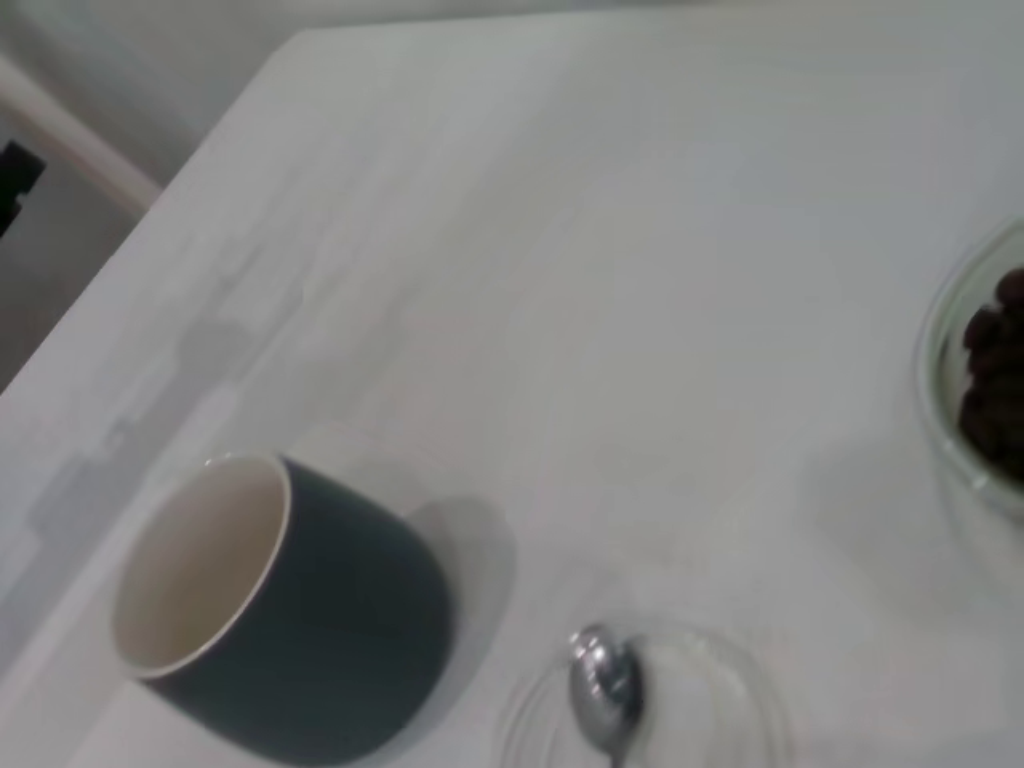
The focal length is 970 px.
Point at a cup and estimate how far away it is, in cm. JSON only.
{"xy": [282, 608], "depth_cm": 28.2}
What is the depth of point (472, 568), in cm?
34.8
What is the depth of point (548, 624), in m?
0.316
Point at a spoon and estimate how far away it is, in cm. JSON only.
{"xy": [605, 676], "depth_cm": 29.2}
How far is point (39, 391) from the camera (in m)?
0.663
